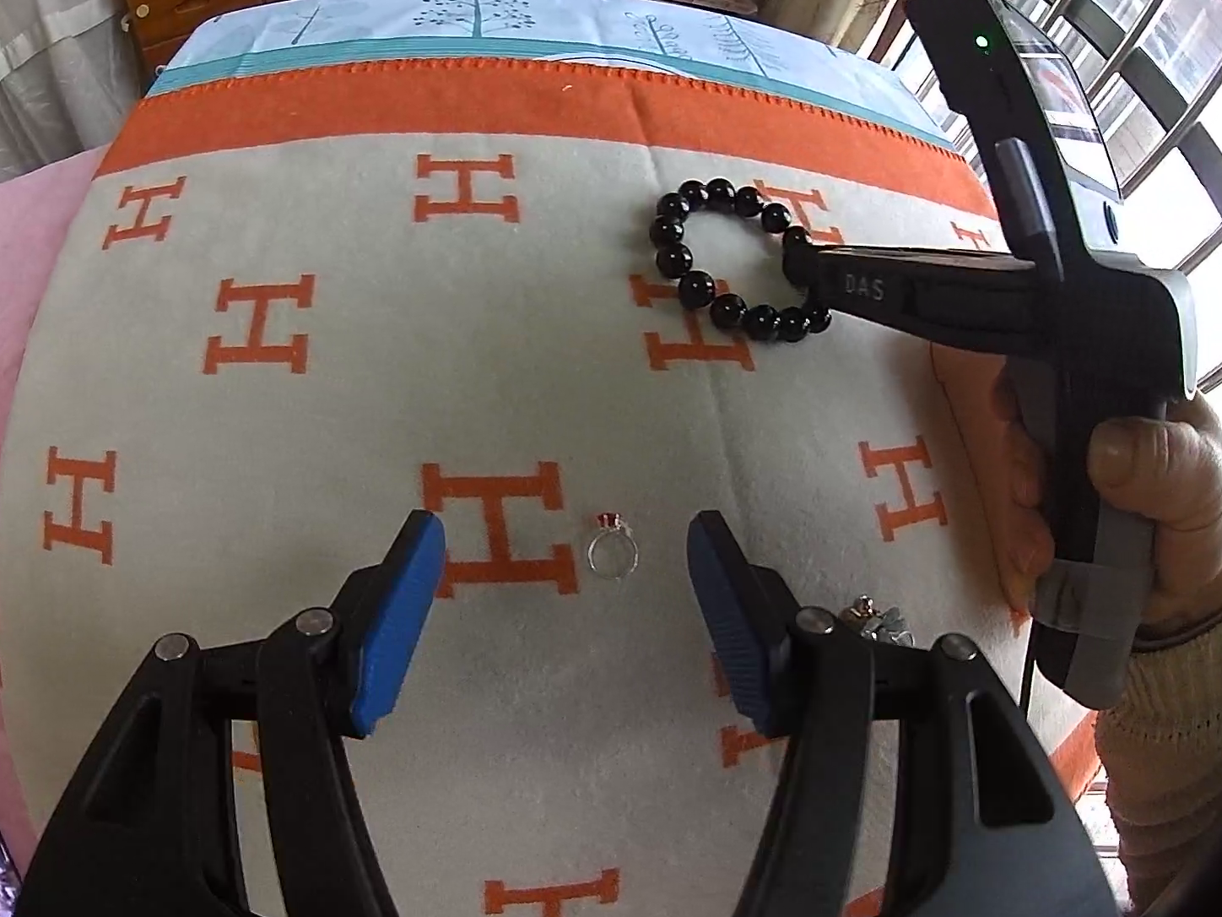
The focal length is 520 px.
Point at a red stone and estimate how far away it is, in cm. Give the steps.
Location: (613, 547)
Edges: (612, 512), (612, 579)
Apparent size = 579 - 512 = 67 px
True size ≈ 2.2 cm
Distance = focal length · true size / apparent size = 520 · 2.2 / 67 = 17.1 cm
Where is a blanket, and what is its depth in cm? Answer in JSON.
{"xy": [327, 439], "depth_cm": 16.0}
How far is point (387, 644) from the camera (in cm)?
7.6
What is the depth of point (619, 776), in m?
0.129
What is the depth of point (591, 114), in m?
0.249
